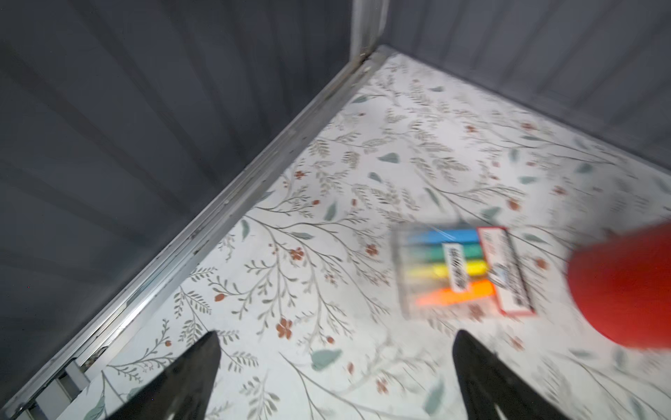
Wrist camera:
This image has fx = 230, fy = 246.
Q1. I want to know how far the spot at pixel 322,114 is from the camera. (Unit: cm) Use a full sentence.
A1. The z-distance from the camera to the spot at pixel 322,114 is 38.8 cm.

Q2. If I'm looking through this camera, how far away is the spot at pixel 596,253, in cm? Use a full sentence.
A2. From where the picture was taken, the spot at pixel 596,253 is about 25.2 cm away.

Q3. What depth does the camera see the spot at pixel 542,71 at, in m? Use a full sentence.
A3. Along the camera's viewing axis, the spot at pixel 542,71 is 0.379 m out.

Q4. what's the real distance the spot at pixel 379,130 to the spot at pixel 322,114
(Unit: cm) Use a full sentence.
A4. The spot at pixel 379,130 and the spot at pixel 322,114 are 9.7 cm apart.

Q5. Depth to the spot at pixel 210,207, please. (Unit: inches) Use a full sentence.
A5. Relative to the camera, the spot at pixel 210,207 sits at a depth of 14.0 in.

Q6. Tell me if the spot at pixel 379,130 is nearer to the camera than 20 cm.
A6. No

